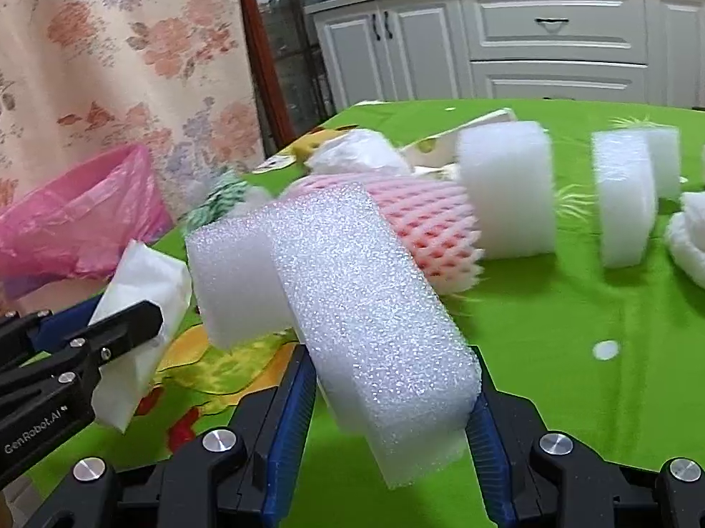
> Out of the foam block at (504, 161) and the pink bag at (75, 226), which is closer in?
the foam block
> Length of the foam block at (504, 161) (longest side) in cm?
7.7 centimeters
